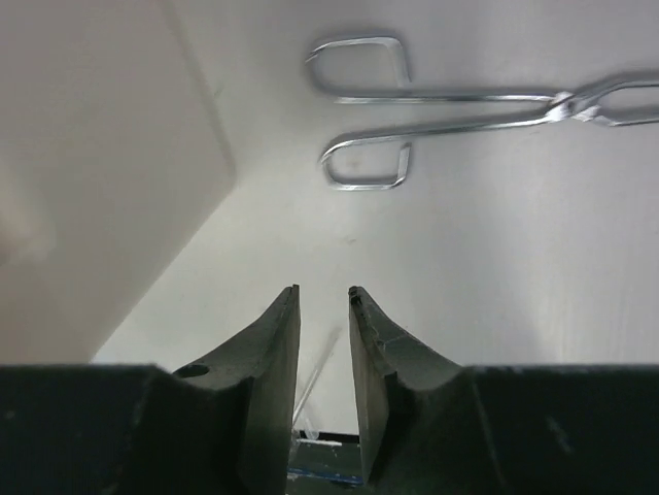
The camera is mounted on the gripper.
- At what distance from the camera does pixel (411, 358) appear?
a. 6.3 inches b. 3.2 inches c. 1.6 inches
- b
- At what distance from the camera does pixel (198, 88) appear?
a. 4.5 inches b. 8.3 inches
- b
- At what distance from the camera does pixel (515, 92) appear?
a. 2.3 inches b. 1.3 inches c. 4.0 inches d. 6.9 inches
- d
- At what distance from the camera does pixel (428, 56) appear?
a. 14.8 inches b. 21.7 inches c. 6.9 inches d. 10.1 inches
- c
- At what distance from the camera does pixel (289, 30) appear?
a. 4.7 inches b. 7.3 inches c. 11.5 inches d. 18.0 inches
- b
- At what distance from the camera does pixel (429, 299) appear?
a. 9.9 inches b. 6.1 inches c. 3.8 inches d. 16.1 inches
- a
